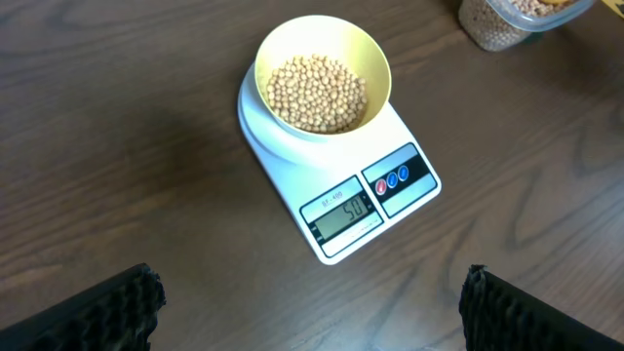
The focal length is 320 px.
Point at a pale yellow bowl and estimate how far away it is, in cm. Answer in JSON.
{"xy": [313, 34], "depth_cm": 30.1}
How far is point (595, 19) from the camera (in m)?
0.455
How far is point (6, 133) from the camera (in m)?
0.305
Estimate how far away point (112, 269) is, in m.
0.283
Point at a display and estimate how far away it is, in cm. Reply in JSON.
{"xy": [345, 214], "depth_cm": 30.6}
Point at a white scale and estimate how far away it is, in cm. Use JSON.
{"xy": [356, 180], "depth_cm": 31.4}
